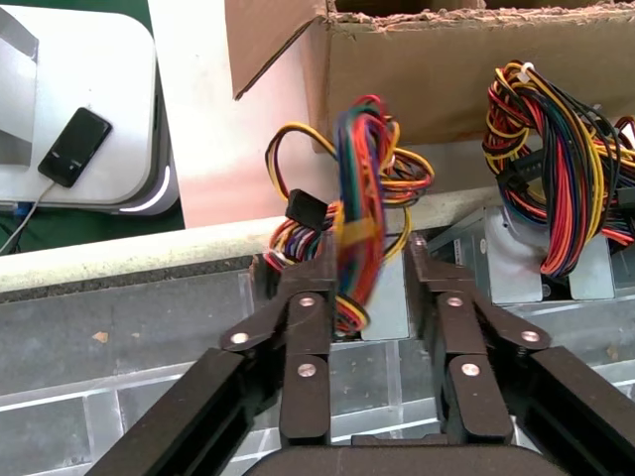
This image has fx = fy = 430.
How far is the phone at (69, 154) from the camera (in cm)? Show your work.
Physical size ≈ 16.5 cm
Endpoints: (52, 179), (97, 115)
Apparent size = √((97 - 52)² + (179 - 115)²) = 78 px
Depth = focal length × physical size / apparent size = 430 × 16.5 / 78 = 91.0 cm
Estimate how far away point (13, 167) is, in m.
0.889
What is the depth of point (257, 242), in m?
0.353
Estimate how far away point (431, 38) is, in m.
0.266
